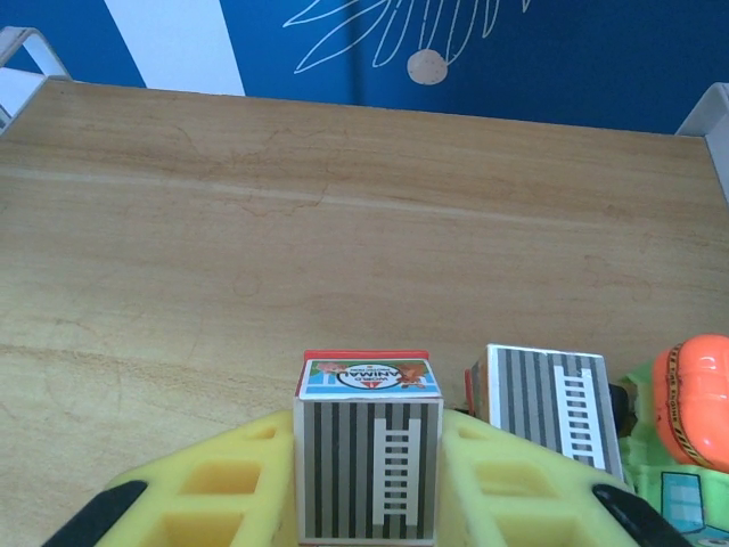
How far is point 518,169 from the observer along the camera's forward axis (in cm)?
17.4

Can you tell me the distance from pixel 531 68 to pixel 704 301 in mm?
285

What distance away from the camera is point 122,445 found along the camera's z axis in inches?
4.86

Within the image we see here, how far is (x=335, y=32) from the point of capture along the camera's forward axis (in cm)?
38.6

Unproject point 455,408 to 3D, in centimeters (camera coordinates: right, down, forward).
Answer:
(2.6, 3.8, 12.6)

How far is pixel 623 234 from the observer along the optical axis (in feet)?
0.519

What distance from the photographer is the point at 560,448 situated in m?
0.088

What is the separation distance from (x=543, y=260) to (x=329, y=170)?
86 mm

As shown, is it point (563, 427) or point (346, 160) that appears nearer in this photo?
point (563, 427)

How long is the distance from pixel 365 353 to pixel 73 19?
535mm

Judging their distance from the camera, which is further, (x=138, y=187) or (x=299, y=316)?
(x=138, y=187)

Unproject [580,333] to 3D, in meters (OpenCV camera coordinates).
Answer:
(0.068, 0.019, 0.139)

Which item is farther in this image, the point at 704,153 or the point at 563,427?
the point at 704,153

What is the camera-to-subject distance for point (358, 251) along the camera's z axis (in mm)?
155

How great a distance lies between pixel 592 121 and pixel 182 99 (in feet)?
1.137

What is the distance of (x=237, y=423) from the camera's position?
0.126 m

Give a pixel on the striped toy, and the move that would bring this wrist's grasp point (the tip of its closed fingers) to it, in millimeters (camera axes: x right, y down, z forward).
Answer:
[368, 410], offset (0, -11, -19)

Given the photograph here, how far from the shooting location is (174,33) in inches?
16.99
